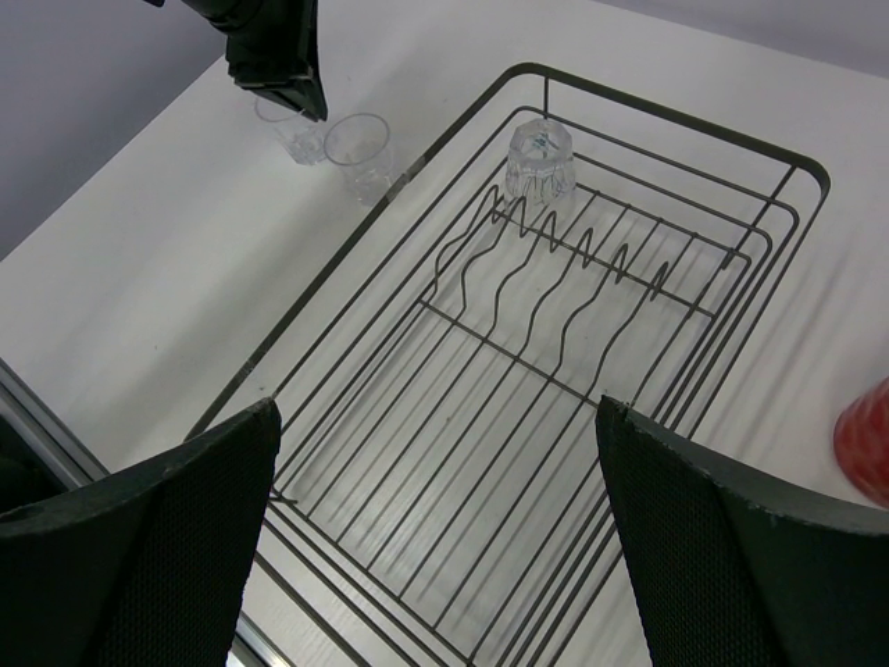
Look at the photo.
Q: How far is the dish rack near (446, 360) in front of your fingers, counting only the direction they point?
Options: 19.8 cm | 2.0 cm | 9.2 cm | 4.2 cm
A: 19.8 cm
